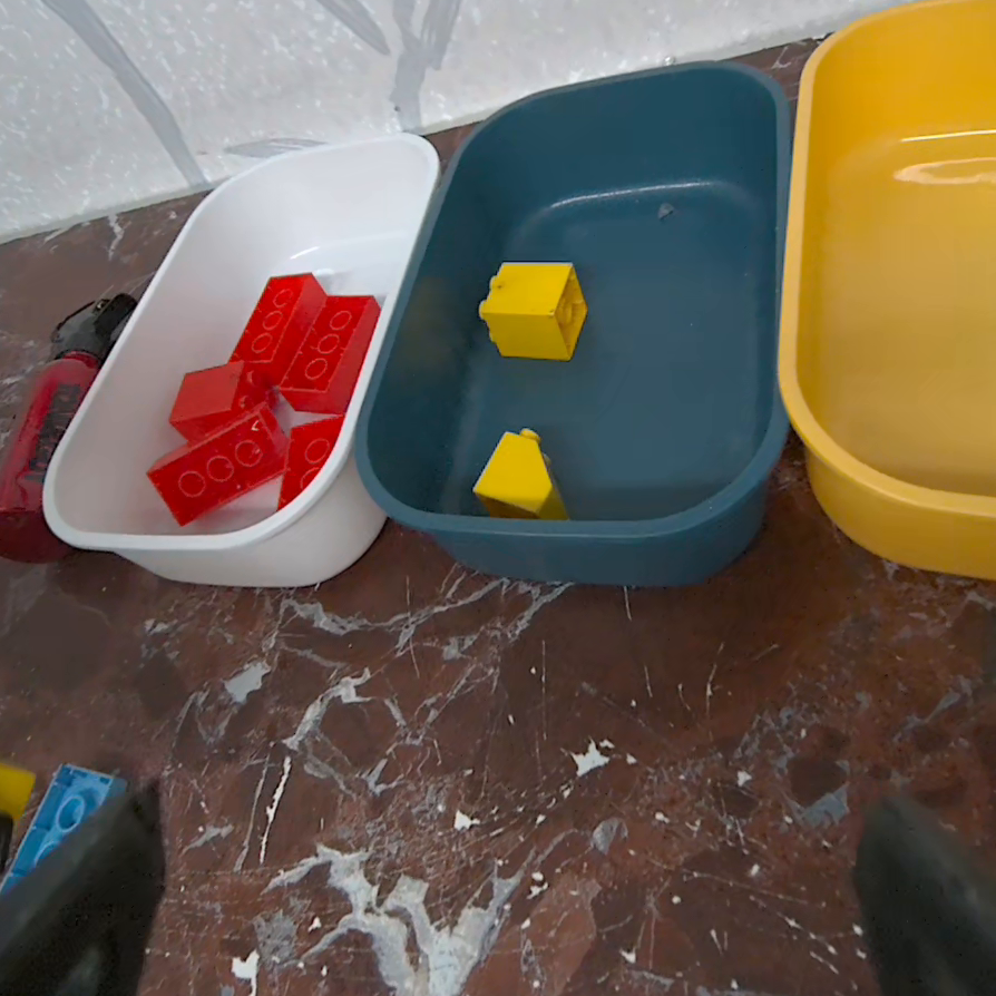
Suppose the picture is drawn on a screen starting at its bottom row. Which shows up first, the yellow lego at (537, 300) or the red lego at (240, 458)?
The red lego.
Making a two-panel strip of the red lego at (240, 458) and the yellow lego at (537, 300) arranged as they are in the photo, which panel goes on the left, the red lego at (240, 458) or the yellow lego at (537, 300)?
The red lego.
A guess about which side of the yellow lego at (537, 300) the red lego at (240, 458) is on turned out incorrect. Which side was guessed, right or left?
Right.
